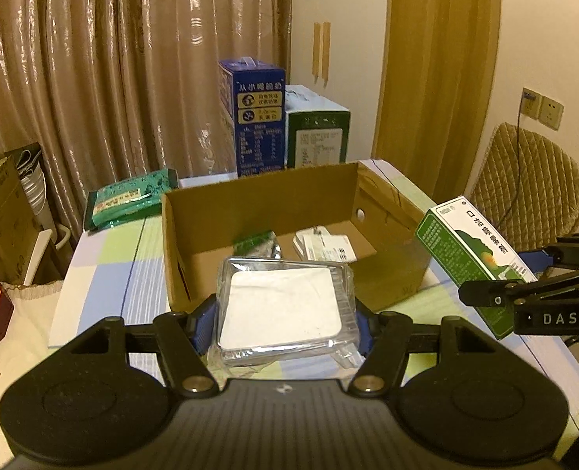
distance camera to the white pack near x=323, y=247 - 418 millimeters.
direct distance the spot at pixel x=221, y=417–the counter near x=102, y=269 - 492 millimeters.
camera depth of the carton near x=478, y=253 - 175 millimeters.
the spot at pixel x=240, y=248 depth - 465 millimeters.
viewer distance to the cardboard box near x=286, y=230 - 515 millimeters.
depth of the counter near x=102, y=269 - 430 millimeters.
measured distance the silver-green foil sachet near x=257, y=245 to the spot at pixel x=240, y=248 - 43 millimeters.
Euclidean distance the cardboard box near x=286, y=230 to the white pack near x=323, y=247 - 114 millimeters.
